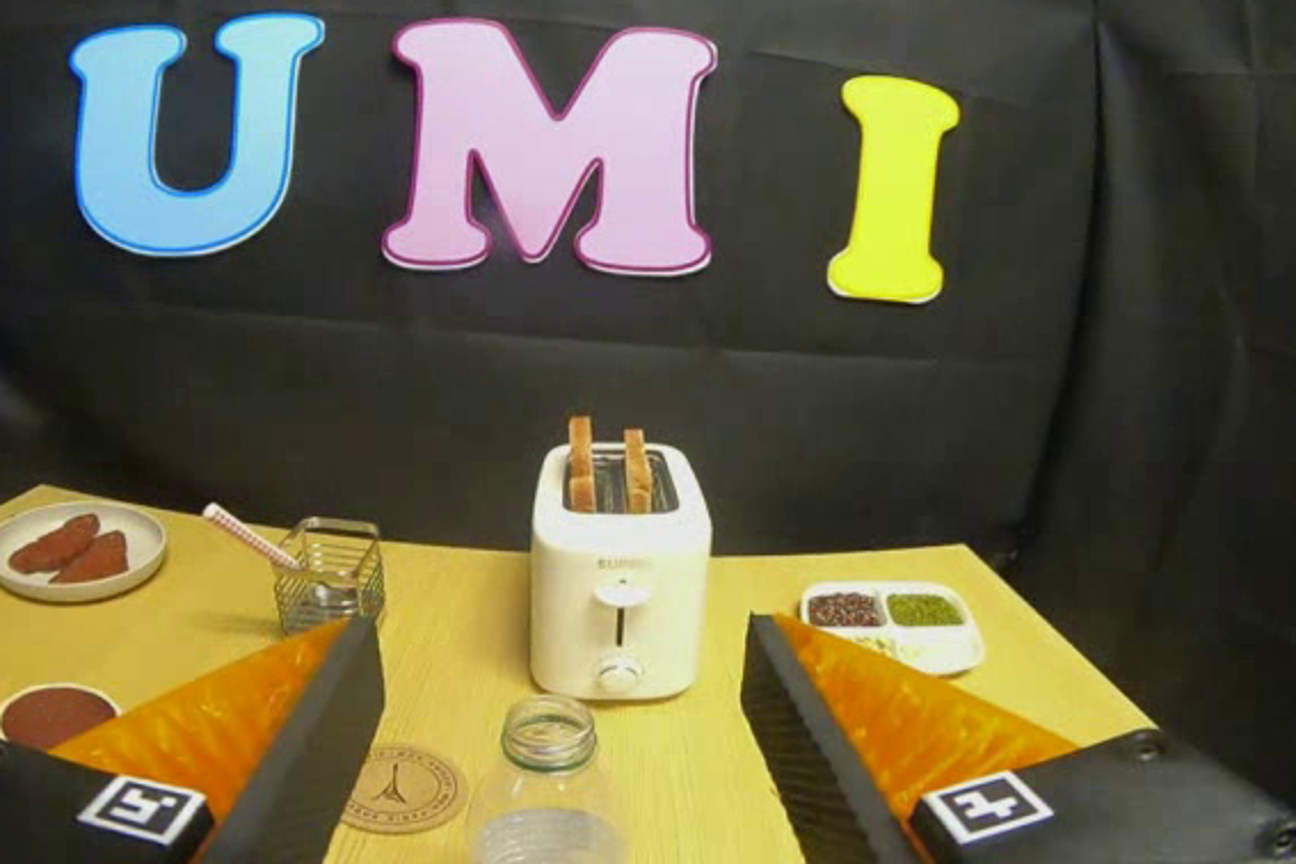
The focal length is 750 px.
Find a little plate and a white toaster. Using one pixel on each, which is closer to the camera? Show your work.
Little plate: pixel (46, 517), depth ≈ 65.3 cm
White toaster: pixel (616, 563), depth ≈ 45.2 cm
Compare the depths: 45.2 < 65.3
Closer to the camera: white toaster
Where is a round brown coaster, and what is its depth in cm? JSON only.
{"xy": [412, 792], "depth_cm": 36.3}
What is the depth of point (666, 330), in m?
0.788
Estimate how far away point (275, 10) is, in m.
0.738
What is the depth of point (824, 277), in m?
0.796
